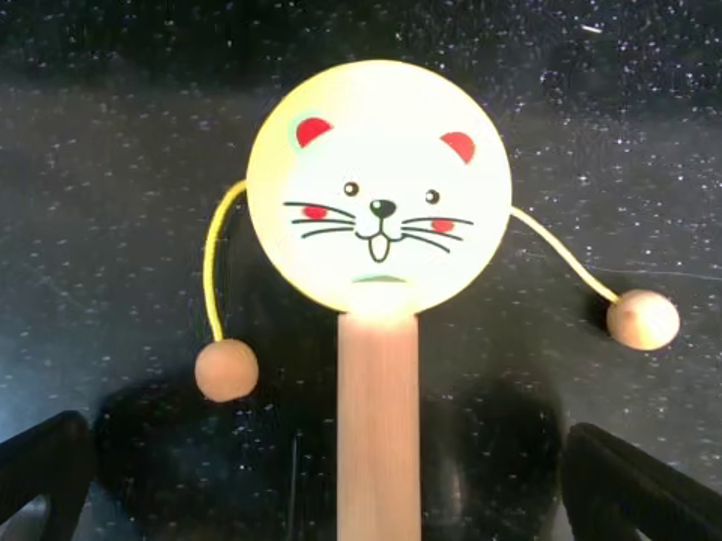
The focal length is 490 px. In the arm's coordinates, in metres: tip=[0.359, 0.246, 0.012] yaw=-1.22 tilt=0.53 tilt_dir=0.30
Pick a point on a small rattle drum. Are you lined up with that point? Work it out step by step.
Small rattle drum: pixel (378, 190)
Spot straight below the gripper: (328, 426)
Error right in the picture ≈ 0.008 m
Error up in the picture ≈ 0.046 m
Picture right, in the arm's axes = (cos(yaw), sin(yaw)) = (cos(-1.22), sin(-1.22)) = (0.344, -0.939)
Picture up, in the arm's axes = (-sin(yaw), cos(yaw)) = (0.939, 0.344)
Move = error right × picture right + error up × picture up = 0.008 × (0.344, -0.939) + 0.046 × (0.939, 0.344) = (0.046, 0.008) m
New position = tip + move = (0.359, 0.246) + (0.046, 0.008) = (0.405, 0.254) m
Length of the move = √(0.046² + 0.008²) = 0.047 m
Lined up (within 0.02 m)? 0.047 ≥ 0.02, so no
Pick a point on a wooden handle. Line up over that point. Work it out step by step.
Wooden handle: pixel (378, 421)
Spot straight below the gripper: (328, 426)
Error right in the picture ≈ 0.008 m
Error up in the picture ≈ 0.005 m
Picture right, in the arm's axes = (cos(yaw), sin(yaw)) = (cos(-1.22), sin(-1.22)) = (0.344, -0.939)
Picture up, in the arm's axes = (-sin(yaw), cos(yaw)) = (0.939, 0.344)
Move = error right × picture right + error up × picture up = 0.008 × (0.344, -0.939) + 0.005 × (0.939, 0.344) = (0.007, -0.006) m
New position = tip + move = (0.359, 0.246) + (0.007, -0.006) = (0.366, 0.240) m
Length of the move = √(0.007² + (-0.006)²) = 0.009 m
Lined up already (within 0.02 m)? 0.009 < 0.02, so yes
